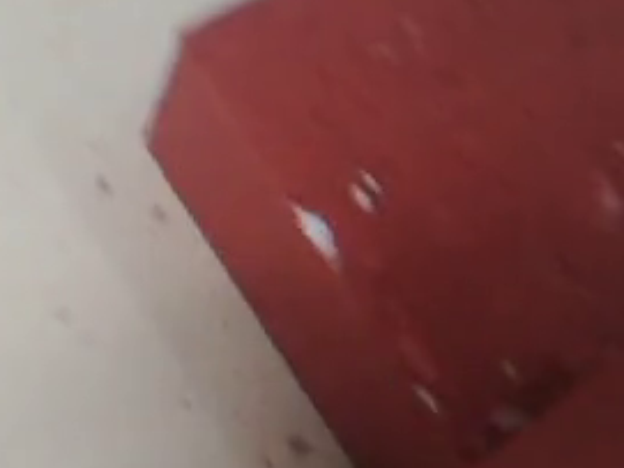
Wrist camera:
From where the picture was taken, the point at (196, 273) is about 219 millimeters away.
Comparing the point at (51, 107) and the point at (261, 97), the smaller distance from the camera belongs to the point at (261, 97).
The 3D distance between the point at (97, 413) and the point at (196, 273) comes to 34 millimeters.
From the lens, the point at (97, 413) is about 206 millimeters away.
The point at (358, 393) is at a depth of 191 millimeters.
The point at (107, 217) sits 219 millimeters from the camera.
